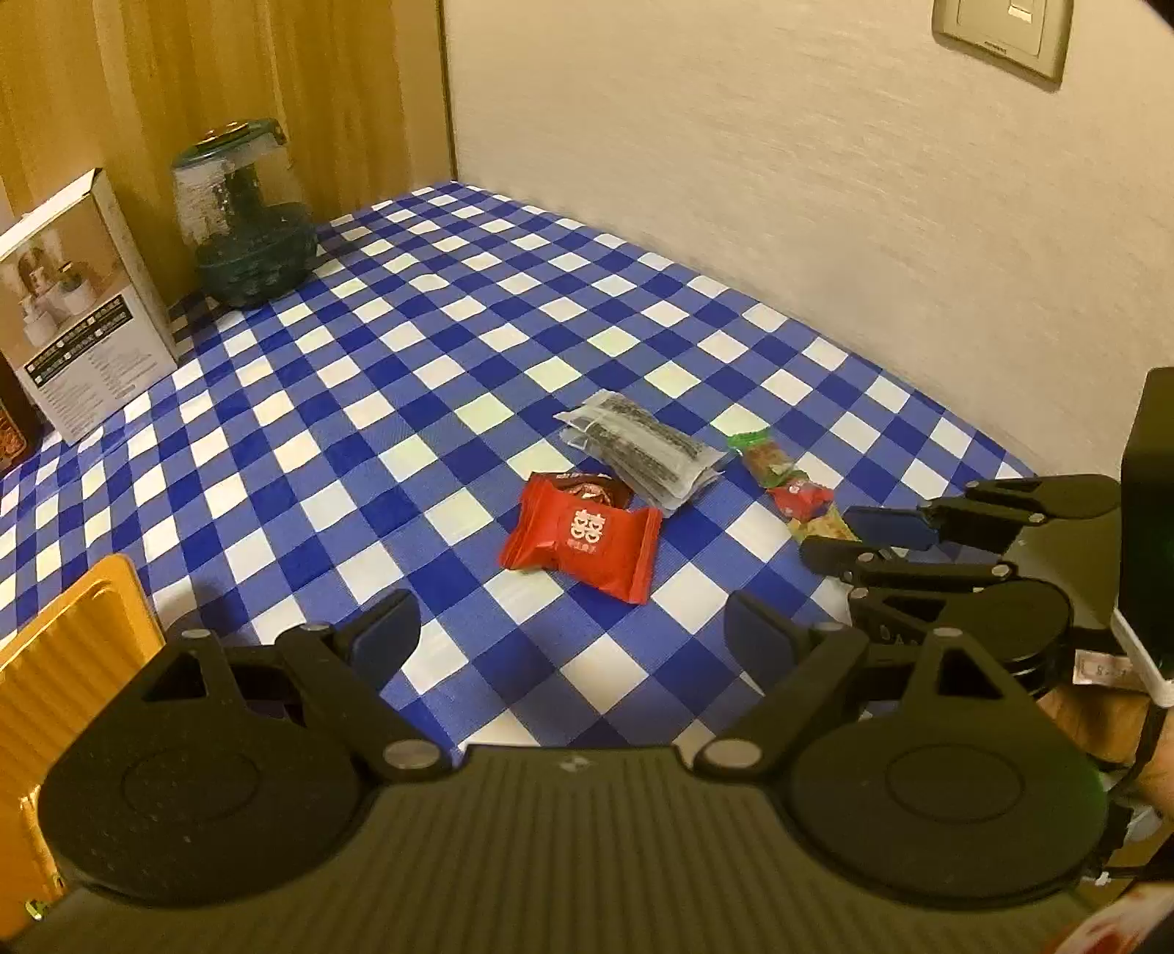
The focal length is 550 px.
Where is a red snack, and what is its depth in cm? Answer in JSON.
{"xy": [605, 548], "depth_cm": 24.2}
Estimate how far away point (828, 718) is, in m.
0.071
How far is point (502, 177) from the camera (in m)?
0.565
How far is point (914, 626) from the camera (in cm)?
14.5
